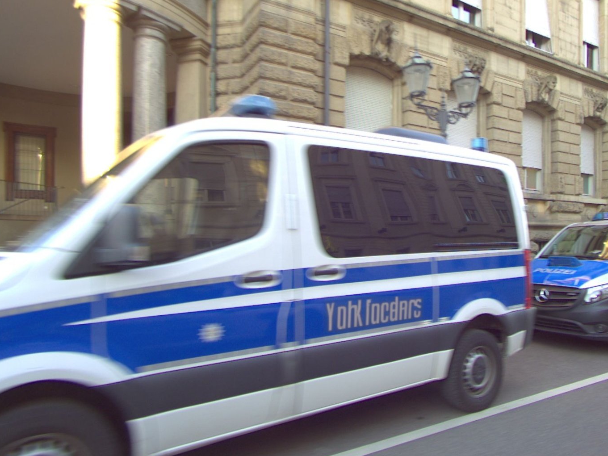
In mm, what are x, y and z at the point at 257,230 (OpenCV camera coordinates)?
(-293, 14, 2834)

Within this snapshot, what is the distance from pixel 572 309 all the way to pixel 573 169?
12150 millimetres

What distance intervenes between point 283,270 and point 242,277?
11.1 inches

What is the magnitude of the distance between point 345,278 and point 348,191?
2.01ft

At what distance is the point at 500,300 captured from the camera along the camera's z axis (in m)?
3.97

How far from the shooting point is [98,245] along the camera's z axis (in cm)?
238

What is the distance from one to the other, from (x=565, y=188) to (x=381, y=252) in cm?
1520

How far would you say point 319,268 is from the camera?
120 inches

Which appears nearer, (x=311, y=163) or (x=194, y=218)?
(x=311, y=163)

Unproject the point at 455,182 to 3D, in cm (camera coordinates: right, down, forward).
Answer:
(161, -47, 454)

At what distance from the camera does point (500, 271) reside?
3.94 metres

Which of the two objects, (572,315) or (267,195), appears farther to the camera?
(572,315)

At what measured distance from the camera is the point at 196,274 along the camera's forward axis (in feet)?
8.57

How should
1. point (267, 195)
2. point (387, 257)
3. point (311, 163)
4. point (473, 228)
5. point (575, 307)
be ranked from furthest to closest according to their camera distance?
point (575, 307) → point (473, 228) → point (387, 257) → point (311, 163) → point (267, 195)

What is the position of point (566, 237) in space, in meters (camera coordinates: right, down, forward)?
(3.88, 0.13, 6.17)

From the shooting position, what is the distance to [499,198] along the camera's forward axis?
4310 millimetres

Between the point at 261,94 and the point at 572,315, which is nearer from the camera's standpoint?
the point at 261,94

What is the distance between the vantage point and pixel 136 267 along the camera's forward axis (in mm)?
2450

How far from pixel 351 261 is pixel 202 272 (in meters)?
1.15

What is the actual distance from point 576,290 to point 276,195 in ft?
16.0

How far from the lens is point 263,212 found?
113 inches

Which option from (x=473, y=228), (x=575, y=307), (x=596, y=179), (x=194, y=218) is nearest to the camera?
(x=473, y=228)

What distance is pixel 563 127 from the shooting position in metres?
15.2
